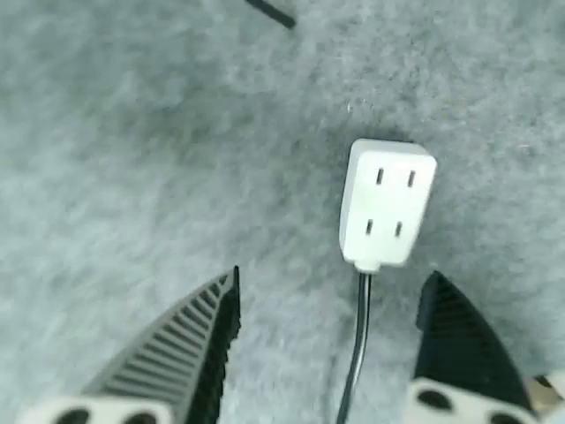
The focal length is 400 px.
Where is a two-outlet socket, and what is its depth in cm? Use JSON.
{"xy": [389, 180], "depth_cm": 14.7}
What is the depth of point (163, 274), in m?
0.197
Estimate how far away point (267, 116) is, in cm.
16.1
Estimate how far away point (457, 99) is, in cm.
15.6
